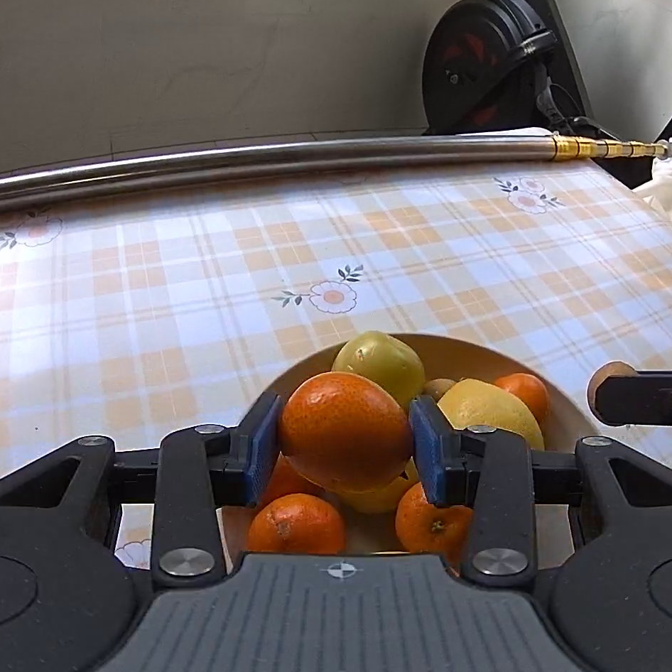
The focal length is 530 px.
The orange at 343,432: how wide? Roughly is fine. 3 centimeters
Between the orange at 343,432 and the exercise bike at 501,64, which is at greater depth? The exercise bike
